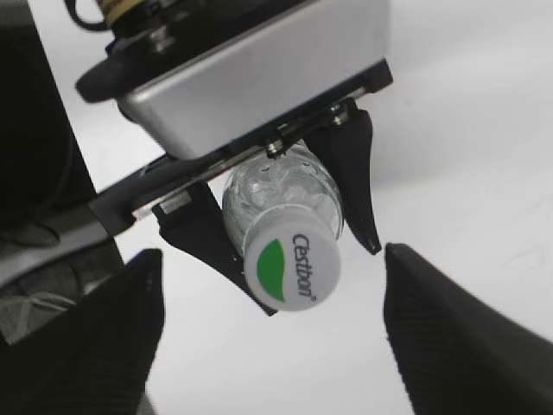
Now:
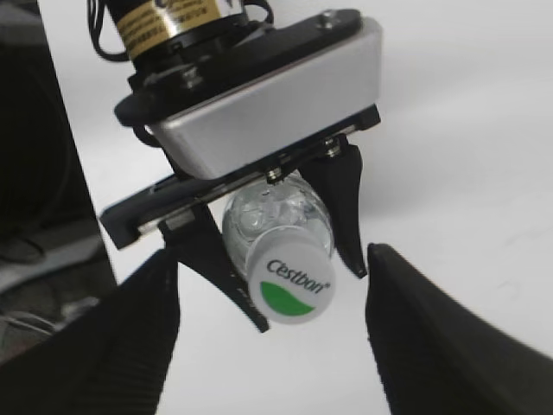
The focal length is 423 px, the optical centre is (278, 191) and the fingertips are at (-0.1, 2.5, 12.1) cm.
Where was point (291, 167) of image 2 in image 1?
[293, 138]
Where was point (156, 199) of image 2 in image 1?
[148, 181]
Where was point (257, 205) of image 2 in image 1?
[256, 182]
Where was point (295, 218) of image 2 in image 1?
[298, 194]
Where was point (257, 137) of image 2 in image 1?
[246, 109]
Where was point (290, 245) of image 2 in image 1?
[291, 225]
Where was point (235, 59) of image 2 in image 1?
[212, 12]
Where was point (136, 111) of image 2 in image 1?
[100, 83]
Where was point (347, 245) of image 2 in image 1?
[359, 221]
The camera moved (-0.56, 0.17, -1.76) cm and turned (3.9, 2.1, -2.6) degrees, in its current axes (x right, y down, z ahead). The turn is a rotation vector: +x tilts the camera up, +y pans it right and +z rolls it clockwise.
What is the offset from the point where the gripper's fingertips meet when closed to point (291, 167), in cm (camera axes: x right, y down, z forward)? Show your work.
Match in image 1: (293, 138)
Lens distortion: small
Corrected for the turn = (293, 138) rotated by (-3.9, -2.1, 2.6) degrees = (279, 167)
Parallax in x = 279 − 291 = -12 px
Pixels from centre = 279 − 278 = 1 px
Depth = (focal length × move right − pixels from centre × move ahead) / parallax = (423 × (-0.56) − 1 × (-1.76)) / (-12) = (-236.88 − (-1.76)) / (-12) = -235.12 / (-12) = 19.6 cm
Right of the camera = (x − centre x) × depth / focal length = (291 − 278) × 19.6 / 423 = 0.6 cm
Down from the camera = (y − centre y) × depth / focal length = (167 − 191) × 19.6 / 423 = -1.1 cm
From the fingertips = (right, down, depth) − fingertips = (0.6, -1.1, 19.6) − (-0.1, 2.5, 12.1) = (0.7, -3.6, 7.5) cm
Between the fingers? no
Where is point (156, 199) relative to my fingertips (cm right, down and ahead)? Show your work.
Match in image 1: (148, 181)
Lens distortion: small
Corrected for the turn = (148, 181) rotated by (-3.9, -2.1, 2.6) degrees = (131, 204)
Parallax in x = 131 − 156 = -25 px
Pixels from centre = 131 − 278 = -147 px
Depth = (focal length × move right − pixels from centre × move ahead) / parallax = (423 × (-0.56) − (-147) × (-1.76)) / (-25) = (-236.88 − 258.72) / (-25) = -495.6 / (-25) = 19.8 cm
Right of the camera = (x − centre x) × depth / focal length = (156 − 278) × 19.8 / 423 = -5.7 cm
Down from the camera = (y − centre y) × depth / focal length = (199 − 191) × 19.8 / 423 = 0.4 cm
From the fingertips = (right, down, depth) − fingertips = (-5.7, 0.4, 19.8) − (-0.1, 2.5, 12.1) = (-5.6, -2.1, 7.7) cm
Between the fingers? no
